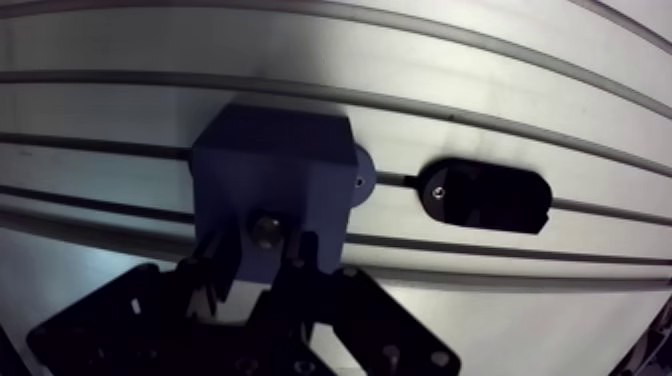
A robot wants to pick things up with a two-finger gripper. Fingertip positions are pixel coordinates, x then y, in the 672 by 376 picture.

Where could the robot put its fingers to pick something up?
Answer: [[489, 232], [491, 150]]

